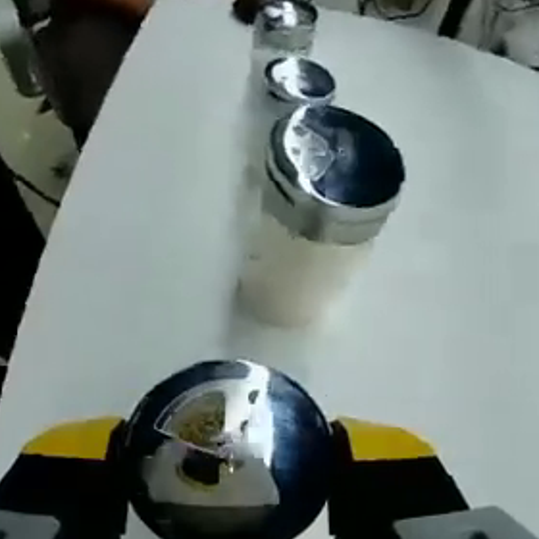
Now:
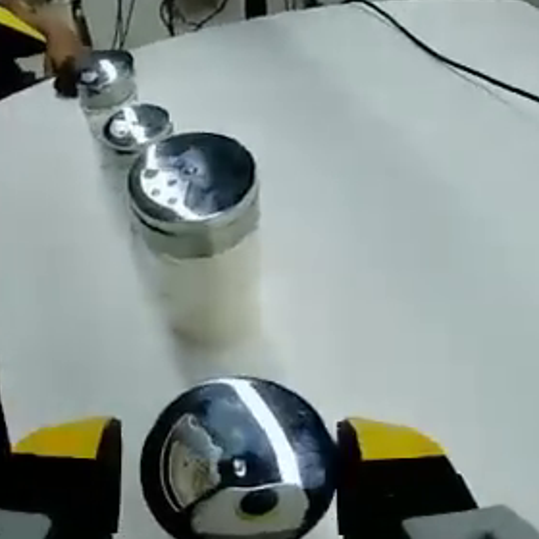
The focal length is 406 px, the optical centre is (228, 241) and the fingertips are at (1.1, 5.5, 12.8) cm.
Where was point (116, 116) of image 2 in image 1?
[282, 60]
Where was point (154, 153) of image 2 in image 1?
[307, 113]
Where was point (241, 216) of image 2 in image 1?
[365, 221]
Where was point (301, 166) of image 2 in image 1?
[436, 196]
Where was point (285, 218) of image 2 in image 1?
[400, 240]
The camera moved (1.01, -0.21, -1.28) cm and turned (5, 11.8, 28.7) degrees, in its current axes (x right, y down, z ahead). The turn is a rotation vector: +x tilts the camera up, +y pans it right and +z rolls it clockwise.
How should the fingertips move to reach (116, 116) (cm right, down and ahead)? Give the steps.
Match in image 1: (282, 60)
Lens distortion: too large to triangulate
Depth ≈ 23.9 cm
Right of the camera ≈ -7.0 cm
Down from the camera ≈ -7.8 cm
Offset = (right, down, depth) − fingertips = (-7.0, -7.8, 23.9) − (1.1, 5.5, 12.8) = (-8.1, -13.3, 11.1) cm
Between the fingers? no
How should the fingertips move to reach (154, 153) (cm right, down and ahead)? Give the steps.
Match in image 1: (307, 113)
Lens distortion: too large to triangulate
Depth ≈ 16.7 cm
Right of the camera = (x − centre x) × depth ÷ focal length = (154 − 228) × 16.7 ÷ 406 = -3.0 cm
Down from the camera = (y − centre y) × depth ÷ focal length = (153 − 241) × 16.7 ÷ 406 = -3.6 cm
Offset = (right, down, depth) − fingertips = (-3.0, -3.6, 16.7) − (1.1, 5.5, 12.8) = (-4.1, -9.1, 3.9) cm
Between the fingers? no
